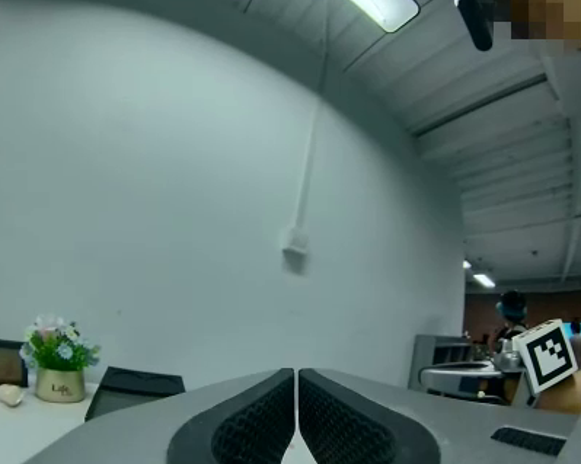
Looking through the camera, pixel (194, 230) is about 0.69m away.
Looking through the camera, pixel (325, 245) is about 0.96m away.
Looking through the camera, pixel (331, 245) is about 0.98m away.
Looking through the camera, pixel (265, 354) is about 0.71m away.
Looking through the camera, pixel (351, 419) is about 0.06m away.
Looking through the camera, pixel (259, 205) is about 0.83m away.
